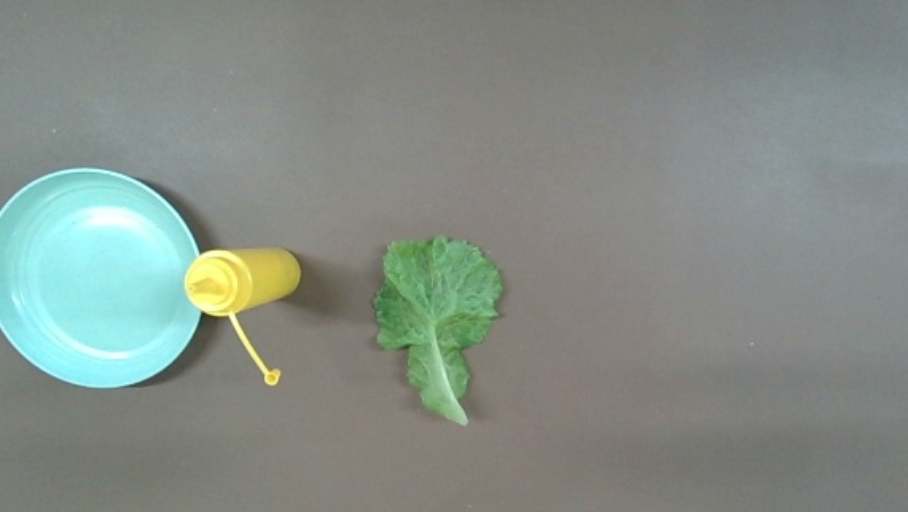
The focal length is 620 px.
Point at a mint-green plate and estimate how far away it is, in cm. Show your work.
Position in the image: (90, 254)
Edges: (92, 169), (92, 386)
Size in the image = 386 - 169 = 217 px
Real size ≈ 19.8 cm
Distance = focal length * real size / size in the image = 620 * 19.8 / 217 = 56.6 cm
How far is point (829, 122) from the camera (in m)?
0.557
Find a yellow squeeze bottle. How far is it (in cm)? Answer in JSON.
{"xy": [228, 283], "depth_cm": 42.7}
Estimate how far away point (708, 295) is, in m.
0.580
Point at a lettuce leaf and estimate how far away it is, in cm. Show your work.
Position in the image: (437, 299)
Edges: (413, 384), (454, 240)
Size in the image = sqrt((454 - 413)^2 + (384 - 240)^2) = 150 px
Real size ≈ 13.9 cm
Distance = focal length * real size / size in the image = 620 * 13.9 / 150 = 57.5 cm
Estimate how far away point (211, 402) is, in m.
0.595
